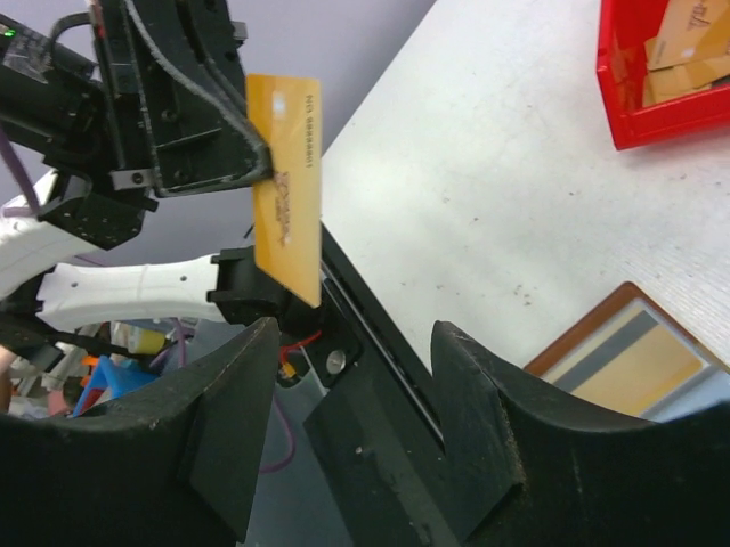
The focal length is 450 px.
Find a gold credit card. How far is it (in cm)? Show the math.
Location: (285, 105)
Endpoints: (284, 76), (284, 285)
Size in pixels = 285 - 76 = 209 px
Actual size: about 8.4 cm
Depth = focal length * actual size / size in pixels = 450 * 8.4 / 209 = 18.1 cm
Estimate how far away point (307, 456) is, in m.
0.519
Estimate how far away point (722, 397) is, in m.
0.276
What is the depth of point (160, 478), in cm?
6.1
